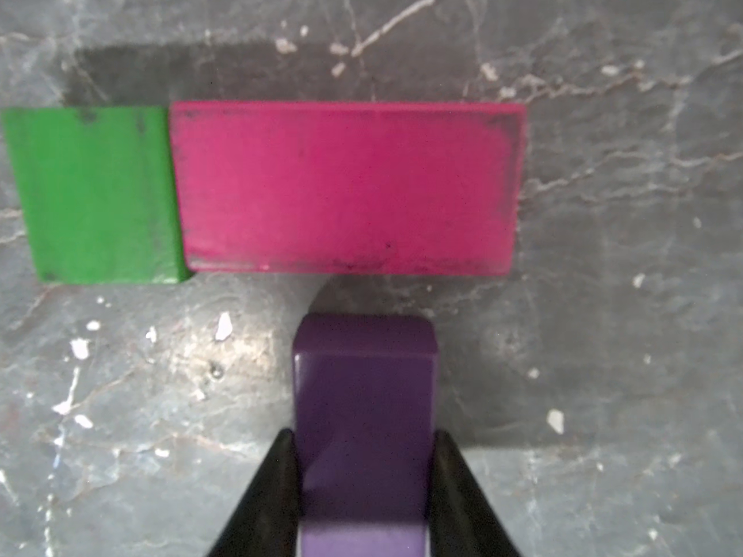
1. What's the distance between the gripper's fingertips and the purple block at (x=363, y=376) in cm? Tell me briefly.
2.9 cm from the fingertips.
